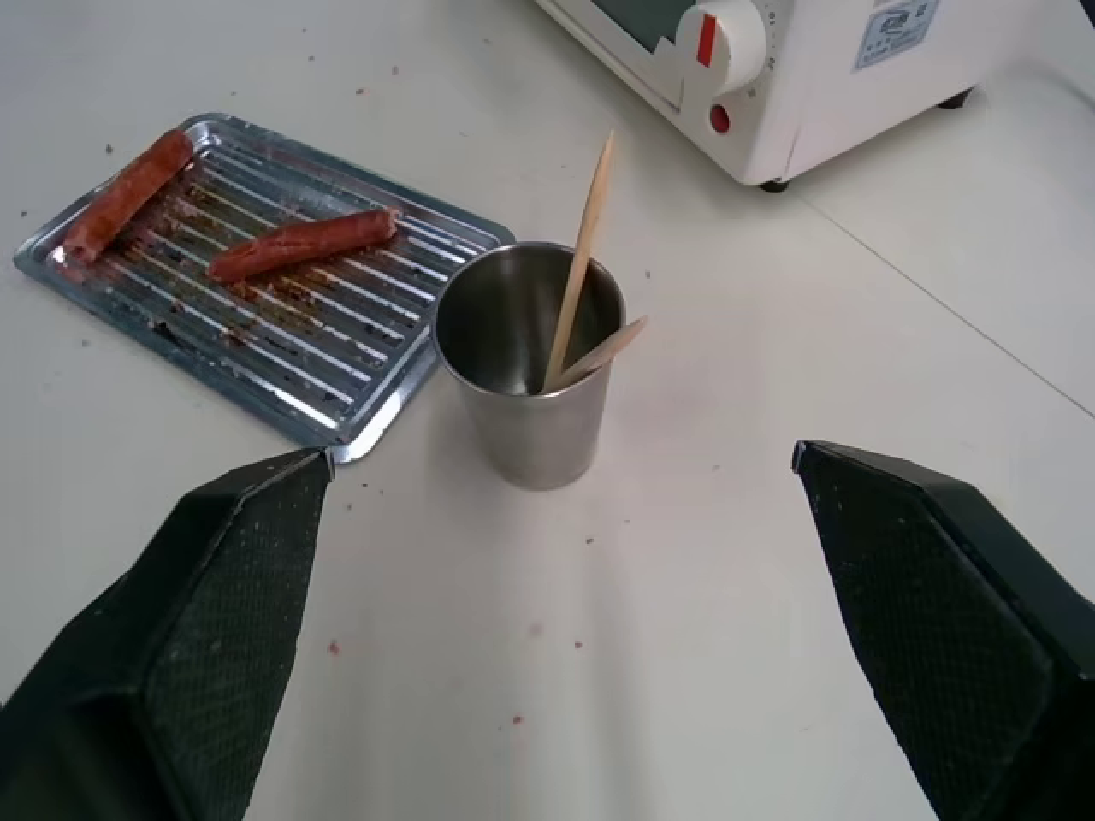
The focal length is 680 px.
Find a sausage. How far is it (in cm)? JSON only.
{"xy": [305, 240], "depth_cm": 33.9}
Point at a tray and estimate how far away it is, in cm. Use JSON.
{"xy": [320, 349], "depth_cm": 32.3}
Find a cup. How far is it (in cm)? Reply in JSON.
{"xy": [497, 315], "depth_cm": 25.0}
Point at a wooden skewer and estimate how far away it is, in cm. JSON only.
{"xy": [599, 189], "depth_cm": 22.5}
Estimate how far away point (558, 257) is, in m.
0.238
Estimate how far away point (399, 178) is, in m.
0.392
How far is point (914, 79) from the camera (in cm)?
31.3
